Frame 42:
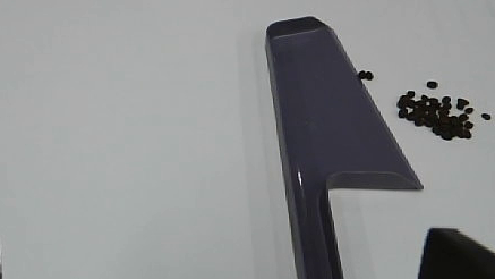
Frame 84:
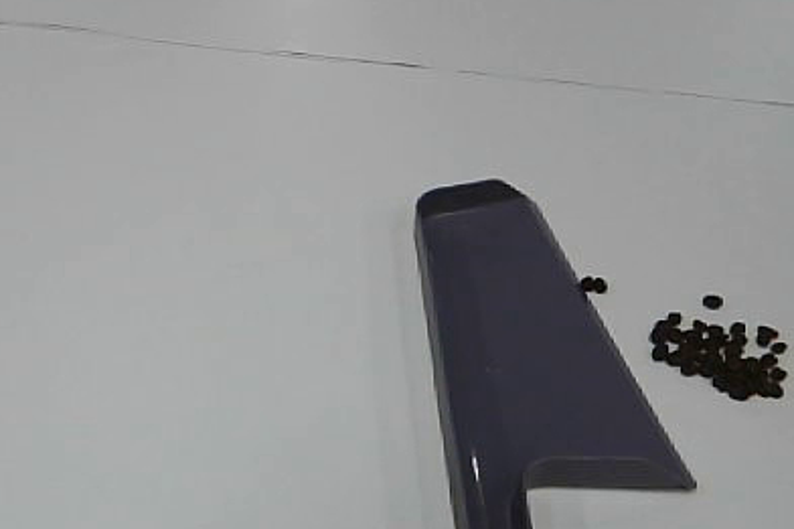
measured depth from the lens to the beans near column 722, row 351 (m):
0.491
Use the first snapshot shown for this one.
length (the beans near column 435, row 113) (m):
0.063
